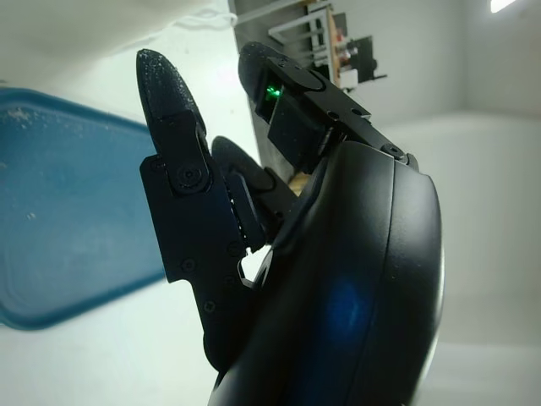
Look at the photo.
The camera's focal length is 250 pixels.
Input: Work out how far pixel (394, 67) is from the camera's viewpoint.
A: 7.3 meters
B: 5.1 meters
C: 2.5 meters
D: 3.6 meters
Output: D
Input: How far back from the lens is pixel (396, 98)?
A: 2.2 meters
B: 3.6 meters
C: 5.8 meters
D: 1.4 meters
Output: B
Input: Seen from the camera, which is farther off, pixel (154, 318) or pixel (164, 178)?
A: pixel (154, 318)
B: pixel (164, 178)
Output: A
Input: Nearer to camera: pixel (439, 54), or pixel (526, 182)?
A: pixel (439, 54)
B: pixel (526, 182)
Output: B
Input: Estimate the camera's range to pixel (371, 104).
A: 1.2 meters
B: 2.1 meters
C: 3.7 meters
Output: C
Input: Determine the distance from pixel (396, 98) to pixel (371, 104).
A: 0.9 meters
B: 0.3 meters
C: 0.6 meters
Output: B
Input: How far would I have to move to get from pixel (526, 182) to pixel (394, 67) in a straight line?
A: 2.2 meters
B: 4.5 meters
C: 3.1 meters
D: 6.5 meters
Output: A
